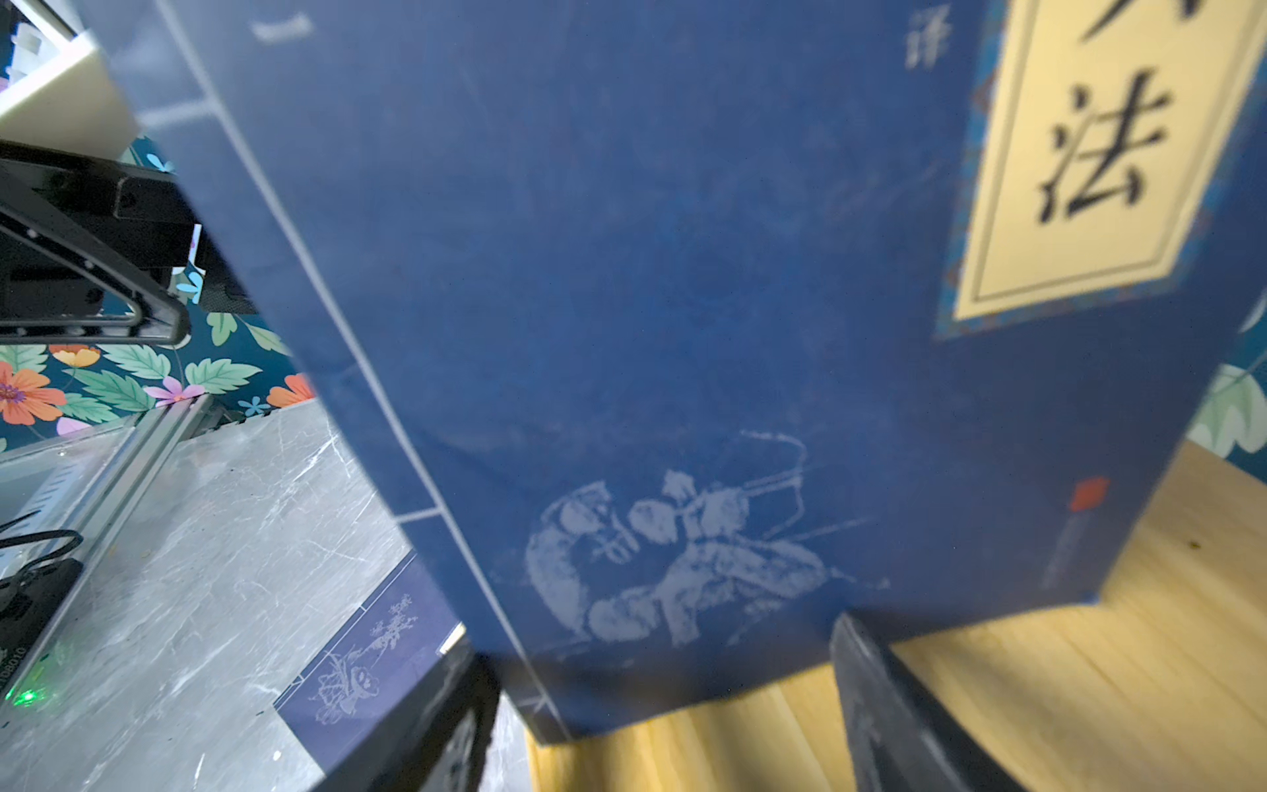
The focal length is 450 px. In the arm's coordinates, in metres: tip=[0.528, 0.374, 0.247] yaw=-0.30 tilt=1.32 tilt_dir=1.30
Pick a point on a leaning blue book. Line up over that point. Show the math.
Leaning blue book: pixel (685, 309)
Where the gripper would land: (657, 636)
Error right in the picture ~ 0.010 m
Error up in the picture ~ 0.015 m
Picture right, in the arm's axes = (cos(yaw), sin(yaw)) = (cos(-0.30), sin(-0.30)) = (0.955, -0.296)
Picture up, in the arm's axes = (-sin(yaw), cos(yaw)) = (0.296, 0.955)
Move = error right * picture right + error up * picture up = 0.010 * (0.955, -0.296) + 0.015 * (0.296, 0.955) = (0.014, 0.011) m
Target = tip + move = (0.528, 0.374) + (0.014, 0.011) = (0.542, 0.385) m
Length of the move = sqrt(0.014**2 + 0.011**2) = 0.018 m
Lined up before moving (within 0.02 m)? 0.018 < 0.02, so yes
